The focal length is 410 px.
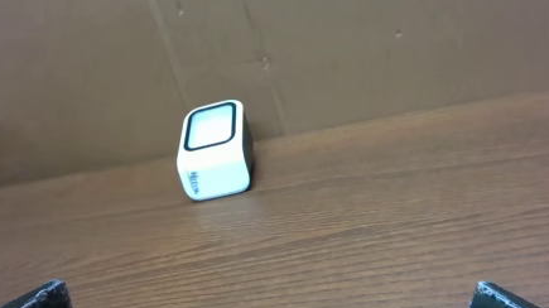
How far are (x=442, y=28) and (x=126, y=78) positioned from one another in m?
0.49

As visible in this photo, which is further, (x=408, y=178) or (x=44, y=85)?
(x=44, y=85)

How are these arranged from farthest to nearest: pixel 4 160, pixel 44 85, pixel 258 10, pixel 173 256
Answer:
pixel 4 160
pixel 44 85
pixel 258 10
pixel 173 256

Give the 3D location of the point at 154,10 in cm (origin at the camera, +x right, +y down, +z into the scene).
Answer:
(-18.3, -21.9, 62.0)

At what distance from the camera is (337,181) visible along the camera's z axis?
49.9 centimetres

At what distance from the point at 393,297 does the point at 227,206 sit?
0.829ft

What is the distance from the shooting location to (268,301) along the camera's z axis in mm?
353

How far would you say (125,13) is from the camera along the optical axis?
24.77 inches

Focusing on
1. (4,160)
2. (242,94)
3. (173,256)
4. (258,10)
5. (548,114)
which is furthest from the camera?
(4,160)

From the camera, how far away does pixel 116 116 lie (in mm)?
719

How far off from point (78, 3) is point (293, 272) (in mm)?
540

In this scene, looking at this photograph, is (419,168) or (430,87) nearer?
(419,168)

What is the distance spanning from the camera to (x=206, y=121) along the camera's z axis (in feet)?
1.89

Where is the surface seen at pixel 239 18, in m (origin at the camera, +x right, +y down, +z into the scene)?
(-0.052, -0.200, 0.603)

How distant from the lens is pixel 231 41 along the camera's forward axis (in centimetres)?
62.1

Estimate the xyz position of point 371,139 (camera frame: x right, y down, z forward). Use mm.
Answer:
(135, -20, 571)

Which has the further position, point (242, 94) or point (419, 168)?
point (242, 94)

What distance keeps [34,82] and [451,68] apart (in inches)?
27.24

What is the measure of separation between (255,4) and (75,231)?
16.19 inches

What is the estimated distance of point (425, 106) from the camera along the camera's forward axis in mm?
609

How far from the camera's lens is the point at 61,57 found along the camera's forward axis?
68.5cm

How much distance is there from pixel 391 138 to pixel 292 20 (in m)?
0.22

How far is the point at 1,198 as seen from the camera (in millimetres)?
764
